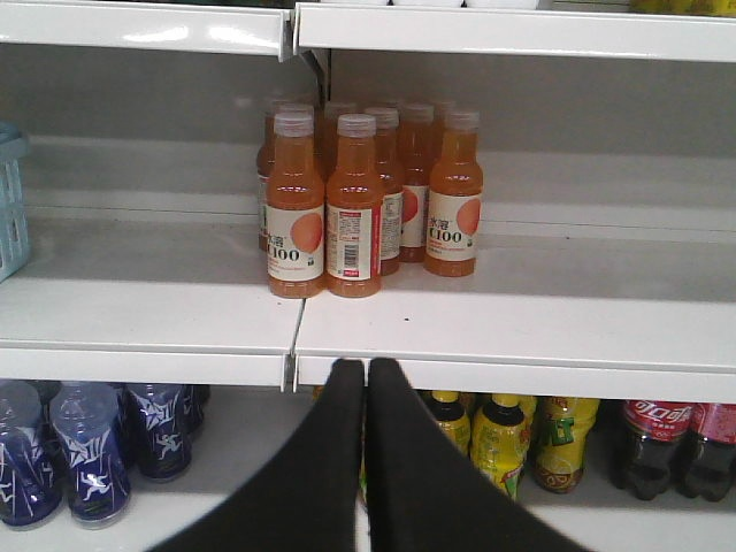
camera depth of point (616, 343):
22 inches
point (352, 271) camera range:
25 inches
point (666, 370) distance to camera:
21 inches
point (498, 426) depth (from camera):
25 inches
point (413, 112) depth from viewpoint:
27 inches
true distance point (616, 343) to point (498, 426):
6 inches
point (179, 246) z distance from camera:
30 inches
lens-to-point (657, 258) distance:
31 inches
